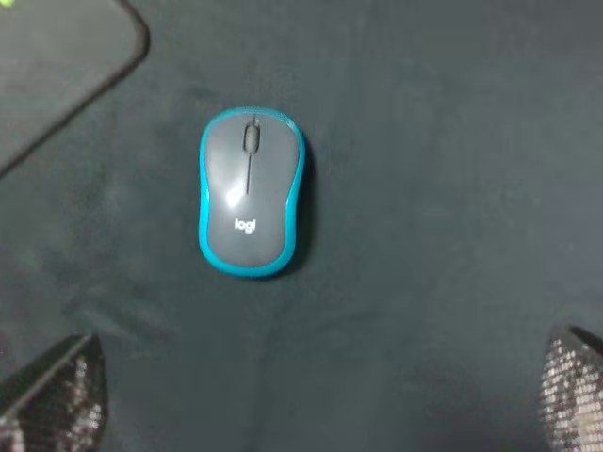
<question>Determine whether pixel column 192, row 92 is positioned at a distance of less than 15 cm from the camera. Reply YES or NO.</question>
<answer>NO</answer>
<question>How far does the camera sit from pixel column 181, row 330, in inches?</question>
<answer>About 13.6 in from the camera.</answer>
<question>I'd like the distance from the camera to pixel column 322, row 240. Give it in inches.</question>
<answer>That's 13.4 in.</answer>
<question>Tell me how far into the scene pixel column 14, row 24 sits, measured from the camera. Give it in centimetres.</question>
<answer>Depth: 33.0 cm.</answer>
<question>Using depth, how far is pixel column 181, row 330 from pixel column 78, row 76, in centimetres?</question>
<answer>approx 15.9 cm</answer>
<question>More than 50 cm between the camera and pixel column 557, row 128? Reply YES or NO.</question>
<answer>NO</answer>
